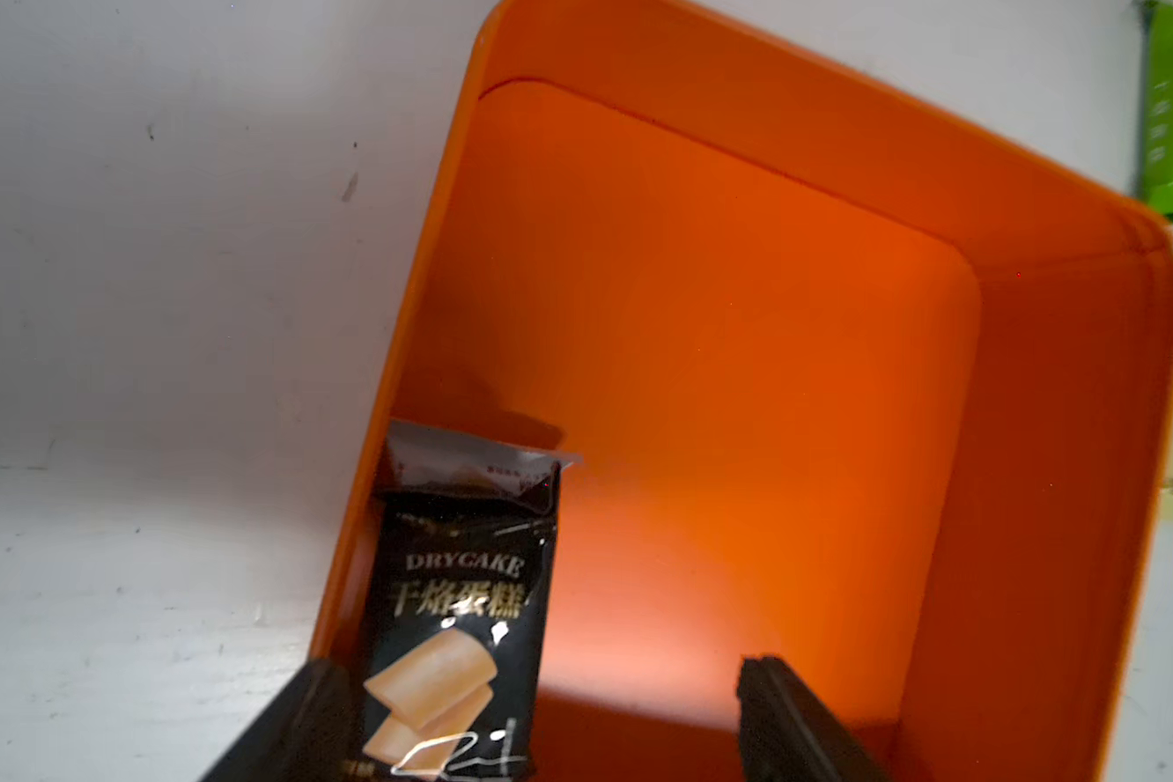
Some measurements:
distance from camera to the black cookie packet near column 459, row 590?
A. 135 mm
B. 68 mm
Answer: A.
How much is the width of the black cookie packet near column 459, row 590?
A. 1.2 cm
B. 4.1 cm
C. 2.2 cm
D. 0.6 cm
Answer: B.
